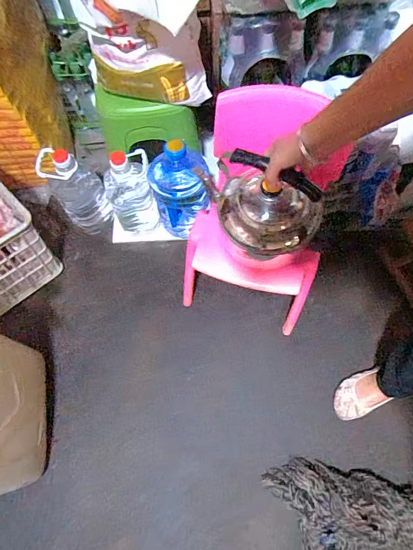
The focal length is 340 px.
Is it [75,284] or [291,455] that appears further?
[75,284]

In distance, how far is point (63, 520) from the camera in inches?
33.96

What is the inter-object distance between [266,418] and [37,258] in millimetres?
799

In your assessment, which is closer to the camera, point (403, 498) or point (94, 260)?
point (403, 498)

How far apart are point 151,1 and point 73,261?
0.766 metres

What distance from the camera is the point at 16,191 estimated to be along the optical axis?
118.7cm

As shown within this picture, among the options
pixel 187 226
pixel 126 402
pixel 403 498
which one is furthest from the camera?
pixel 187 226

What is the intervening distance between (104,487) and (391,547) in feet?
2.235

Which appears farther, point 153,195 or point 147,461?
point 153,195

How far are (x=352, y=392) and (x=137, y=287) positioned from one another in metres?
0.695

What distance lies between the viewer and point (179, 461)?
0.877 metres

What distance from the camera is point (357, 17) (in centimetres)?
76.9

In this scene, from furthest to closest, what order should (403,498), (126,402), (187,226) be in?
(187,226), (126,402), (403,498)

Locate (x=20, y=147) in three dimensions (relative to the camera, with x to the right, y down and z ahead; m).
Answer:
(-0.587, -0.403, 1.079)

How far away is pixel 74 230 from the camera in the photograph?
1.163m

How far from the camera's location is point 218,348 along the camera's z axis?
1050mm

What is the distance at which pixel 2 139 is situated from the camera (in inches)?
41.09

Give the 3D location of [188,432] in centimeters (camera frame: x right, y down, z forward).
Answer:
(-4.7, 42.6, 92.4)

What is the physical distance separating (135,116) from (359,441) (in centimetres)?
103.9

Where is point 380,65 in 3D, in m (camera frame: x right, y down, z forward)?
(0.191, -0.229, 0.375)

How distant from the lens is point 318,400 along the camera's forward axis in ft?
3.162

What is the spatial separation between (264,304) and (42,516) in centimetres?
82.3

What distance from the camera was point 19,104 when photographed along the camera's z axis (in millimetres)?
1001
